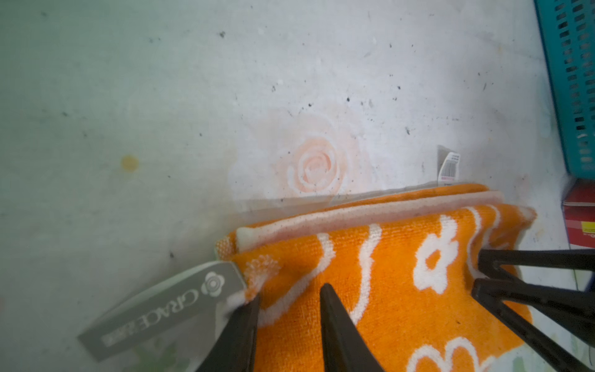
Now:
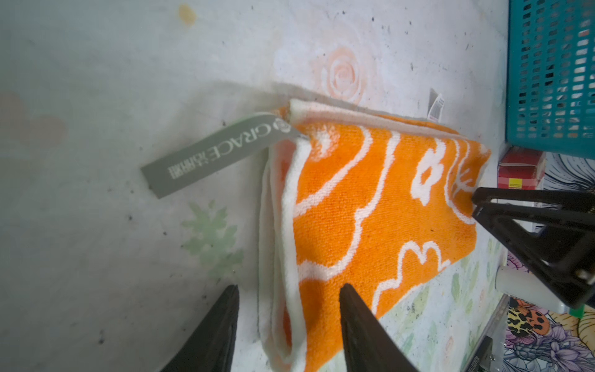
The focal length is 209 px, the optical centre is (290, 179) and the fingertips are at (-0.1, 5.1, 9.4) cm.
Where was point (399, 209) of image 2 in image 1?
[400, 309]
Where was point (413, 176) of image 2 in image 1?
[413, 265]
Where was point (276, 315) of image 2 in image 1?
out of view
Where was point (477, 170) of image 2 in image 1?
[515, 233]
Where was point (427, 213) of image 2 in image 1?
[447, 301]
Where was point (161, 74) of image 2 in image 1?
[102, 225]
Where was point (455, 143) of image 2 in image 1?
[473, 215]
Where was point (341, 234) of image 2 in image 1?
[315, 358]
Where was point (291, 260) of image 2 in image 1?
out of view
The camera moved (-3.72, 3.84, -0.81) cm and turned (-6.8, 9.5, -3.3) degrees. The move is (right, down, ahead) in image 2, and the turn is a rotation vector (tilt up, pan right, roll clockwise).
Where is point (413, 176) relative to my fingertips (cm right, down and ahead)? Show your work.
Same point in image 1: (413, 265)
Lens distortion: small
Without the rotation = (413, 265) rotated by (6.8, -9.5, 3.3) degrees = (363, 237)
Parallax in y = 237 - 176 = 61 px
Pixels from centre = 237 - 179 = 58 px
Depth = (focal length × move down - pixels from centre × move ahead) / parallax = (209 × 3.84 - 58 × (-0.81)) / 61 = (802.56 - (-46.98)) / 61 = 849.54 / 61 = 13.9 cm
Right of the camera = (x - centre x) × depth / focal length = (413 - 290) × 13.9 / 209 = 8.2 cm
Down from the camera = (y - centre y) × depth / focal length = (176 - 179) × 13.9 / 209 = -0.2 cm
Offset = (right, down, depth) - fingertips = (8.2, -0.2, 13.9) - (-0.1, 5.1, 9.4) = (8.3, -5.3, 4.5) cm
Between the fingers? no
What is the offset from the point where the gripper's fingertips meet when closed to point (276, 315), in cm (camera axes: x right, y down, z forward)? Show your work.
Same point in image 1: out of view, so can't triangulate
Depth by eye ≈ 9.8 cm
Right of the camera ≈ -0.6 cm
Down from the camera ≈ 6.0 cm
Offset = (right, down, depth) - fingertips = (-0.6, 6.0, 9.8) - (-0.1, 5.1, 9.4) = (-0.5, 0.9, 0.4) cm
Between the fingers? maybe
